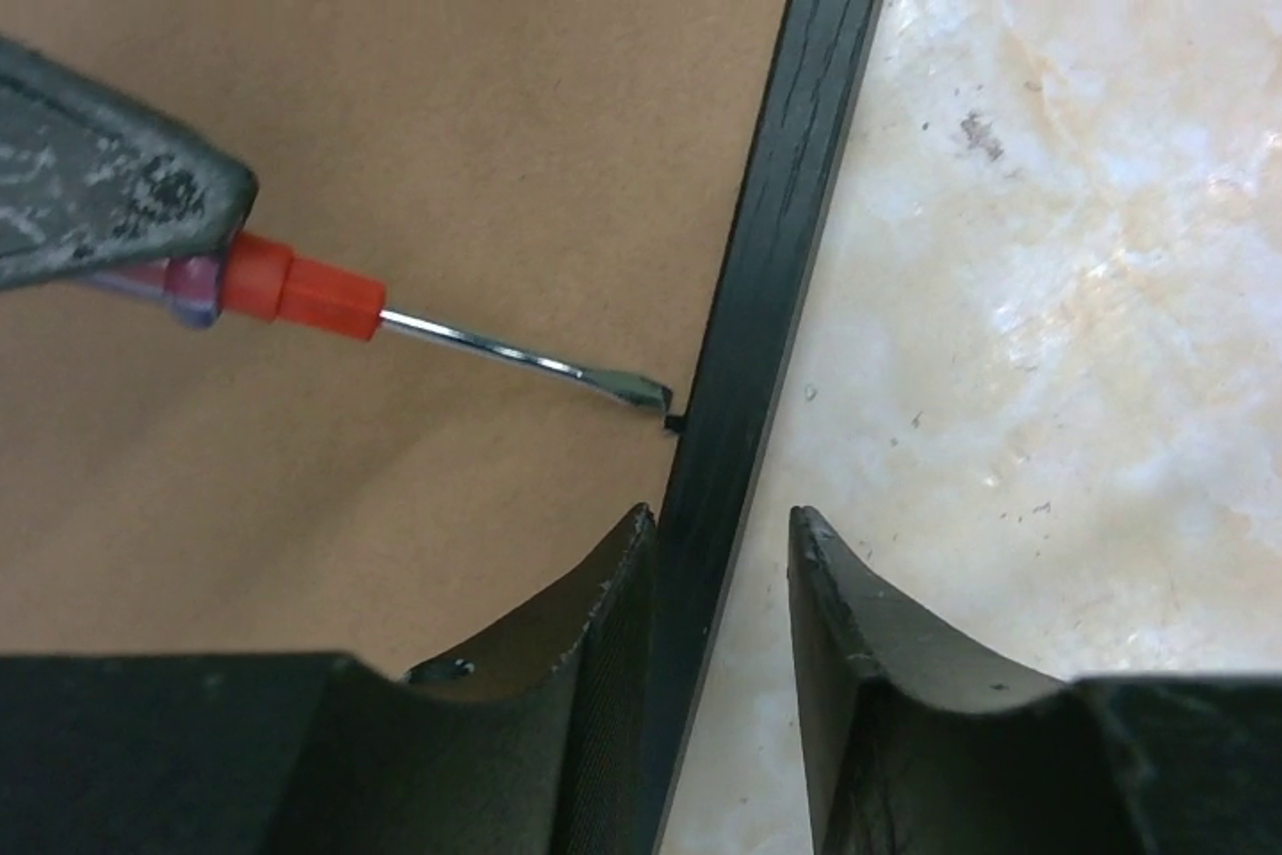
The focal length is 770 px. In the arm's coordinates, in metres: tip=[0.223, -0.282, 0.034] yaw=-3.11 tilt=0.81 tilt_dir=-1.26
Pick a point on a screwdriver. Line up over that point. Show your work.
Screwdriver: at (262, 284)
Spot straight below the gripper: (739, 514)
Error right in the image ≈ -0.060 m
Error up in the image ≈ 0.044 m
Image right, in the arm's axes = (cos(yaw), sin(yaw)) = (cos(-3.11), sin(-3.11)) = (-1.000, -0.032)
Image up, in the arm's axes = (-sin(yaw), cos(yaw)) = (0.032, -1.000)
Move = error right × image right + error up × image up = -0.060 × (-1.000, -0.032) + 0.044 × (0.032, -1.000) = (0.061, -0.042) m
Target = tip + move = (0.223, -0.282) + (0.061, -0.042) = (0.284, -0.324) m
Length of the move = √(0.061² + (-0.042)²) = 0.074 m
Lined up before the move (within 0.02 m)? 0.074 ≥ 0.02, so no
